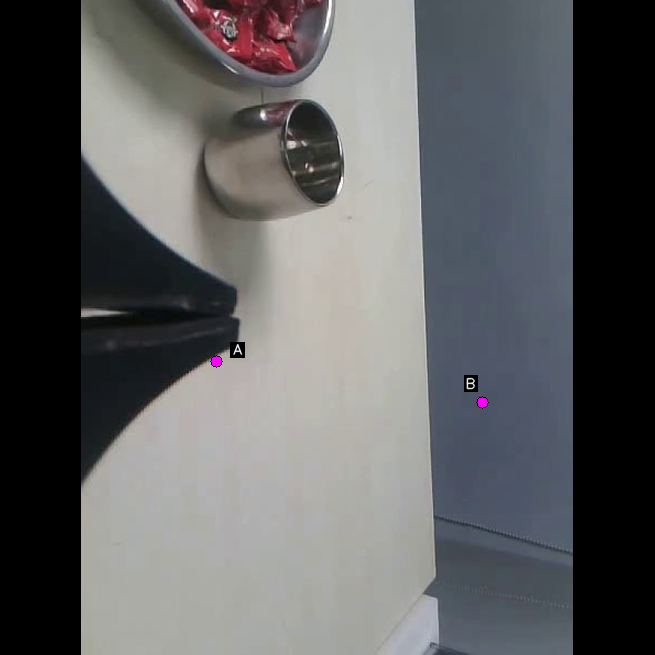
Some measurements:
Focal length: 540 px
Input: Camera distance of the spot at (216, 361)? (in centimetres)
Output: ~37.8 centimetres
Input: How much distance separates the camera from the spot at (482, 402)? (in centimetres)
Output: ~89.9 centimetres
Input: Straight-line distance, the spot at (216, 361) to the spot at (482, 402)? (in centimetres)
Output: ~62.8 centimetres
